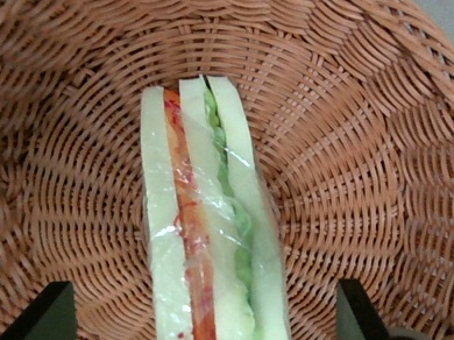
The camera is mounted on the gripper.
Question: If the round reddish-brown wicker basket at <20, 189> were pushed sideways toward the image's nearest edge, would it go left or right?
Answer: Left

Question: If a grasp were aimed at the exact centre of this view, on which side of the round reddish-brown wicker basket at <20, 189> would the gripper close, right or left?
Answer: Right

